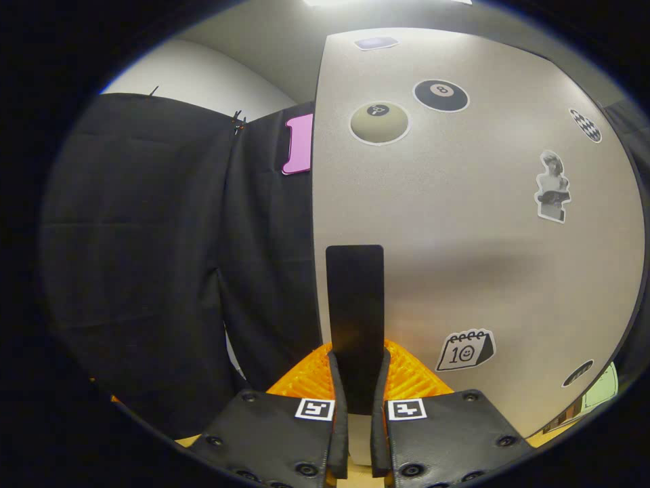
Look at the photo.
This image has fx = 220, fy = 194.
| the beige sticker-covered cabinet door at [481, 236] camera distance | 4.5 inches |
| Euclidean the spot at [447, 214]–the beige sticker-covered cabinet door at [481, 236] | 1.1 inches |
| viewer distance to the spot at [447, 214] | 4.9 inches |
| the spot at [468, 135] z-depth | 4.5 inches |
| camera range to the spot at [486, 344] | 4.3 inches |
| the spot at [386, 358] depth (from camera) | 4.1 inches |
